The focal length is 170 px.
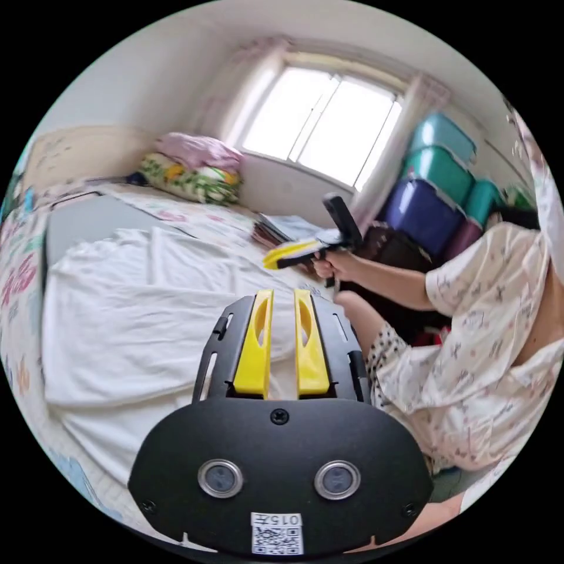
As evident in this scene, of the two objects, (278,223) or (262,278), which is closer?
(262,278)

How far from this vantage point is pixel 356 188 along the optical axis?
2.10 meters

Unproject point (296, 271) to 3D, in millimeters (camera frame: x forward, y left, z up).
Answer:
(1177, -89, 125)

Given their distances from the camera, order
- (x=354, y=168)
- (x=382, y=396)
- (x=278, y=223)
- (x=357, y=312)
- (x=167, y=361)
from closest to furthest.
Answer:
1. (x=167, y=361)
2. (x=382, y=396)
3. (x=357, y=312)
4. (x=278, y=223)
5. (x=354, y=168)

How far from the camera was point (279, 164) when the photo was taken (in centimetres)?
211.6

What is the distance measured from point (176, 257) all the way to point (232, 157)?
2.18 metres

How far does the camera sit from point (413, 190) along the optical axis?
3.566 feet

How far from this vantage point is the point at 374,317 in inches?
36.28

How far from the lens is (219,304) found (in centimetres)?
51.2

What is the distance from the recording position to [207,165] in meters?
1.67

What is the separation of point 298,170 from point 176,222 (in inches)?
77.02

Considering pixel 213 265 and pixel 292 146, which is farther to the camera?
pixel 292 146

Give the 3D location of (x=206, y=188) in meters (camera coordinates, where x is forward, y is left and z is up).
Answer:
(1.746, 0.992, 1.274)

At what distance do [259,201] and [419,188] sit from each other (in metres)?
2.23

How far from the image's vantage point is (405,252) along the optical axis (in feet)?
4.16

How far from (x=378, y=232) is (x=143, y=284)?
1.88m

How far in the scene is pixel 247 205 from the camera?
254.6cm

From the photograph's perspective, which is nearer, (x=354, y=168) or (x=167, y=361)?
(x=167, y=361)

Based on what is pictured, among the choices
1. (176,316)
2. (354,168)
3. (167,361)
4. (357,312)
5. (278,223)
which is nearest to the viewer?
(167,361)

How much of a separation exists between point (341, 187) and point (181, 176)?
219.6cm

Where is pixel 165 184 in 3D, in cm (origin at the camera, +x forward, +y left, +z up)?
(165.4, 162.9, 143.4)

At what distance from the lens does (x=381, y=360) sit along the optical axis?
761 mm

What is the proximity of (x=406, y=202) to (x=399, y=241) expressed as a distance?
395mm
